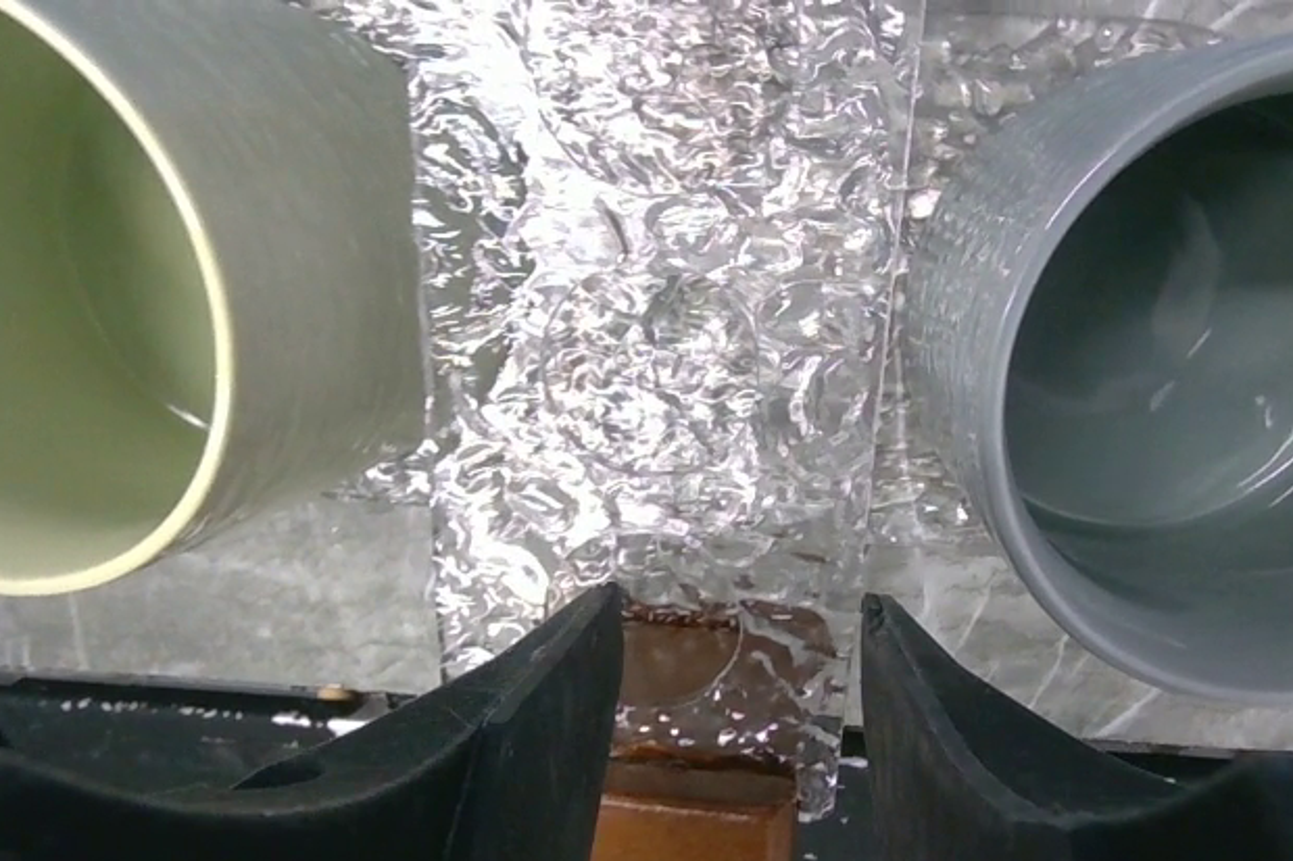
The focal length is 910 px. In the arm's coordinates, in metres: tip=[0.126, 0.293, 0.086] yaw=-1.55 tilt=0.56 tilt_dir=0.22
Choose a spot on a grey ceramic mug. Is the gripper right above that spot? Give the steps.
Grey ceramic mug: at (1273, 313)
Where the gripper would land: (786, 476)
Offset right in the picture ≈ 0.107 m
Offset up in the picture ≈ 0.040 m
Picture right, in the arm's axes = (cos(yaw), sin(yaw)) = (cos(-1.55), sin(-1.55)) = (0.021, -1.000)
Picture up, in the arm's axes = (-sin(yaw), cos(yaw)) = (1.000, 0.021)
Move = offset right · picture right + offset up · picture up = 0.107 · (0.021, -1.000) + 0.040 · (1.000, 0.021) = (0.042, -0.106) m
Target = tip + move = (0.126, 0.293) + (0.042, -0.106) = (0.168, 0.187) m
Distance to move = √(0.042² + (-0.106)²) = 0.114 m
Lined up (within 0.02 m)? 0.114 ≥ 0.02, so no
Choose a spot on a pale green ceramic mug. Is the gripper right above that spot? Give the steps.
Pale green ceramic mug: at (149, 328)
Where the gripper would land: (786, 476)
Offset right in the picture ≈ -0.146 m
Offset up in the picture ≈ 0.036 m
Picture right, in the arm's axes = (cos(yaw), sin(yaw)) = (cos(-1.55), sin(-1.55)) = (0.021, -1.000)
Picture up, in the arm's axes = (-sin(yaw), cos(yaw)) = (1.000, 0.021)
Move = offset right · picture right + offset up · picture up = -0.146 · (0.021, -1.000) + 0.036 · (1.000, 0.021) = (0.033, 0.147) m
Target = tip + move = (0.126, 0.293) + (0.033, 0.147) = (0.159, 0.440) m
Distance to move = √(0.033² + 0.147²) = 0.151 m
Lined up (within 0.02 m)? 0.151 ≥ 0.02, so no
